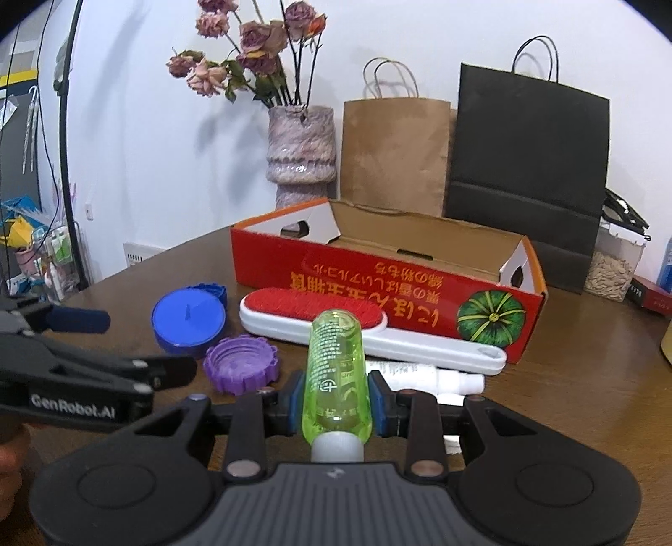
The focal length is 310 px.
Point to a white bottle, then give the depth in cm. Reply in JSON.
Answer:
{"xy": [424, 376], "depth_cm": 19.7}

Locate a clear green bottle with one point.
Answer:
[336,374]

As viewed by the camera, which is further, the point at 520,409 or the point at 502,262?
the point at 502,262

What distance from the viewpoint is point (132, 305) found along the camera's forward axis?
1.041 ft

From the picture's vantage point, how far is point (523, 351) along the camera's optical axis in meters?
0.237

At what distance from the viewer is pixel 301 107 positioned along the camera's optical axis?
0.460 m

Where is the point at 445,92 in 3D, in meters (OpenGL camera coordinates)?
(0.198, 0.390, -0.455)

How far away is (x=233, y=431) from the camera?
0.071m

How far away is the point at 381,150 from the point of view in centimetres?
49.9

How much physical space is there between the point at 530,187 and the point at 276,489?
491mm

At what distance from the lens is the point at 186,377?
15.2 centimetres

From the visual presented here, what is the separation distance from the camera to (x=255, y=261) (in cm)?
33.9

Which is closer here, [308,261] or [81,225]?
[308,261]

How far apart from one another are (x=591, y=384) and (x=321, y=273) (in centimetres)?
28.9

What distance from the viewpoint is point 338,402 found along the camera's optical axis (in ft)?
0.374

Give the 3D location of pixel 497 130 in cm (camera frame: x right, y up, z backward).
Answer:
(23.7, 25.7, -36.9)

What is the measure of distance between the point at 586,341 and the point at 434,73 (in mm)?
513

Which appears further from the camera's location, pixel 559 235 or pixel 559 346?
pixel 559 235

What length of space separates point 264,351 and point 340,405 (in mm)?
124
